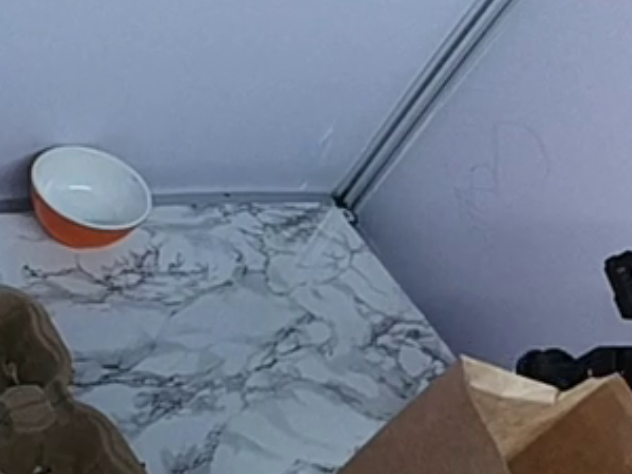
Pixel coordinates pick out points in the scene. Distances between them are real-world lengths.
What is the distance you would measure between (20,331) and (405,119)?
1.988 feet

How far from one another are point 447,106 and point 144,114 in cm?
41.1

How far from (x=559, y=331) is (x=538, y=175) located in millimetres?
192

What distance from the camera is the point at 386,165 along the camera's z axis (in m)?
0.987

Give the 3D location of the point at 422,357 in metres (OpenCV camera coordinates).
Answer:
(0.123, 0.138, 0.805)

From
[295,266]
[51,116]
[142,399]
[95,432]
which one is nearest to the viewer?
[95,432]

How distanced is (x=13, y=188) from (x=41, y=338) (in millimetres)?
230

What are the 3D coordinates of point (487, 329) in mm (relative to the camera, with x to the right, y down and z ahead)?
(220, 117, 888)

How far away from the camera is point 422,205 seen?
0.953 metres

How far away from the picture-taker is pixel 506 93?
86.4 cm

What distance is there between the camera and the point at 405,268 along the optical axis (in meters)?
0.973

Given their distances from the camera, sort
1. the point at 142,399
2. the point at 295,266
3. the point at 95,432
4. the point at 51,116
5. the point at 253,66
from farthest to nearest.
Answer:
the point at 295,266 → the point at 253,66 → the point at 51,116 → the point at 142,399 → the point at 95,432

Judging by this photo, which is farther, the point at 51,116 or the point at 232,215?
the point at 232,215

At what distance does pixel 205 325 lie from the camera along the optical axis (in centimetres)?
66.2

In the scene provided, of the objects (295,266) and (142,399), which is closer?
(142,399)

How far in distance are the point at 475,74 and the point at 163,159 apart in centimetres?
40.9

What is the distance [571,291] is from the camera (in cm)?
80.8

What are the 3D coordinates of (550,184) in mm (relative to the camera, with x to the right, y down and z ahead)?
(281, -68, 827)

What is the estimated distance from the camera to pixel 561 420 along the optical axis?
0.332 meters

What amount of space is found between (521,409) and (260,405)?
375 mm

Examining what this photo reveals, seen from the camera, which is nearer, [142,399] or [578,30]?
[142,399]

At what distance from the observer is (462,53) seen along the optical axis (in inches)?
34.90

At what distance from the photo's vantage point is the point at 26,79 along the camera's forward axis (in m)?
0.588
